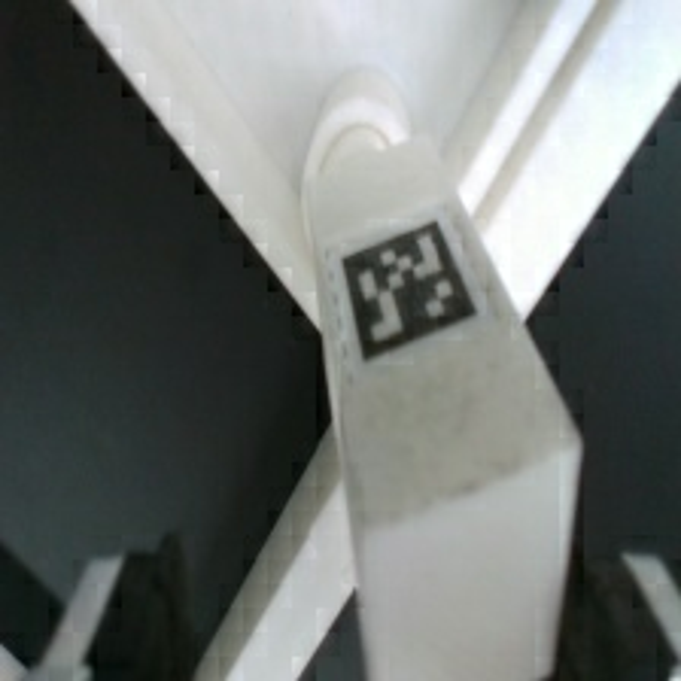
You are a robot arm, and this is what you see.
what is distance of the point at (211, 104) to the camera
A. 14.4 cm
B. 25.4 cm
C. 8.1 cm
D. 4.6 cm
A. 14.4 cm
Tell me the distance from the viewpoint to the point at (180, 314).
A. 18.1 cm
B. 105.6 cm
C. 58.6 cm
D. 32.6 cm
A. 18.1 cm
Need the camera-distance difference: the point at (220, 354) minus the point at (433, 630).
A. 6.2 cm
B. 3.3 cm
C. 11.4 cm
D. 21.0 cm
C. 11.4 cm
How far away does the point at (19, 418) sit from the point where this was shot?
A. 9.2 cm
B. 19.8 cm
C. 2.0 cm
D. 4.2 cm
B. 19.8 cm
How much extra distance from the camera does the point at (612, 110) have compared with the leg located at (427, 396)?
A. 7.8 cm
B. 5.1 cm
B. 5.1 cm
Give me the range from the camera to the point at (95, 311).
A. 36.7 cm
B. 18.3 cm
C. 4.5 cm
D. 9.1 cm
B. 18.3 cm
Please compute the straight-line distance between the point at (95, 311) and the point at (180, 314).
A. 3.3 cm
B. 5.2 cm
A. 3.3 cm
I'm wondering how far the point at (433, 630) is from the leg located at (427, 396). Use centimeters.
1.9 cm
